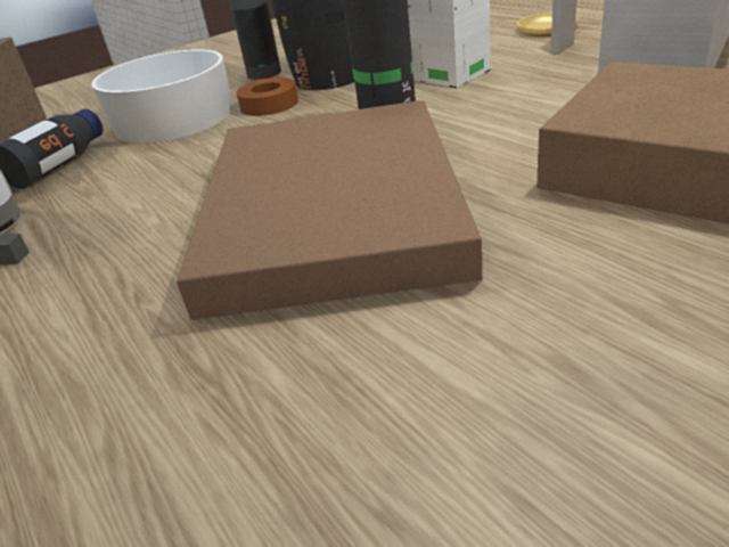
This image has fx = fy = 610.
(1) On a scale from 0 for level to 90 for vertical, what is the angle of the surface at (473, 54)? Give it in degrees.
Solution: 90
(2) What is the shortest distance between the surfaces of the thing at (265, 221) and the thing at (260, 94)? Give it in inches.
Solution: 4
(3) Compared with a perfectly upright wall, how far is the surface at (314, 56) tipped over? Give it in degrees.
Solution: 6
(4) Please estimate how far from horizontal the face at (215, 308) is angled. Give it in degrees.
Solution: 90
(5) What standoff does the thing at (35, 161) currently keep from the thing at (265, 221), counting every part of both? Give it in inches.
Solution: 6
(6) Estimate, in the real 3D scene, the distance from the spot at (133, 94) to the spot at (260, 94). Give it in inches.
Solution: 5
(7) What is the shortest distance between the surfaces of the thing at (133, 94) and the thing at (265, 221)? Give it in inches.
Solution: 4
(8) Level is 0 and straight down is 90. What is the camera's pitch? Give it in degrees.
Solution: 35
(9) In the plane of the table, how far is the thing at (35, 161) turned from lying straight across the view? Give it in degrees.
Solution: 67
